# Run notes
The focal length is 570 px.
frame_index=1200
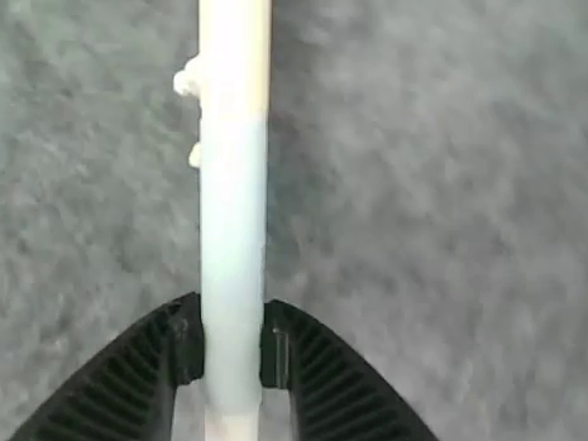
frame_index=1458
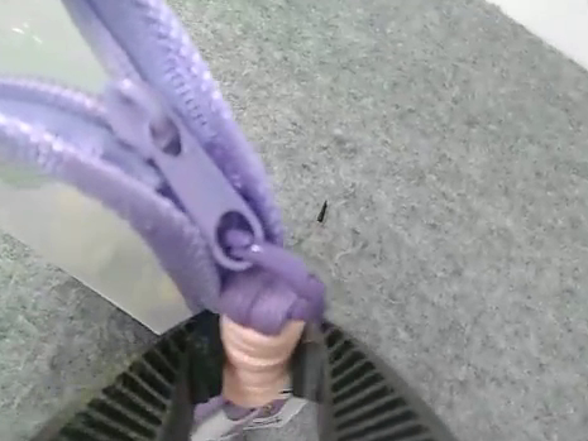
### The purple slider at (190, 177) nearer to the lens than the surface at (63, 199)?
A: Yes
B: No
A

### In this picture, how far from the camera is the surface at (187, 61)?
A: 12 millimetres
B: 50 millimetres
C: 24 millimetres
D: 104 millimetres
D

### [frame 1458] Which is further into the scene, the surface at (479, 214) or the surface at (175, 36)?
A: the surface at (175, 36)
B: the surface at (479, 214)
B

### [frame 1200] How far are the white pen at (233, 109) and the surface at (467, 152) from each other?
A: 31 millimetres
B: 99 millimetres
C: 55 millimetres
C

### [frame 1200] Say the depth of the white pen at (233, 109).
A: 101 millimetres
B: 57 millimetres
A

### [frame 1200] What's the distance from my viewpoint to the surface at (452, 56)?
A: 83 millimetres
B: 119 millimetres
B

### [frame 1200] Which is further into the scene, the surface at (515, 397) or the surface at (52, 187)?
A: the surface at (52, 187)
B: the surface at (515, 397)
B

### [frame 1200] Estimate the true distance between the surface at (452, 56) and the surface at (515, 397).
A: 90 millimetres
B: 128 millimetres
A

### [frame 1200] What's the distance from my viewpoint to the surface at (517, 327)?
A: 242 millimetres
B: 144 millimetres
B

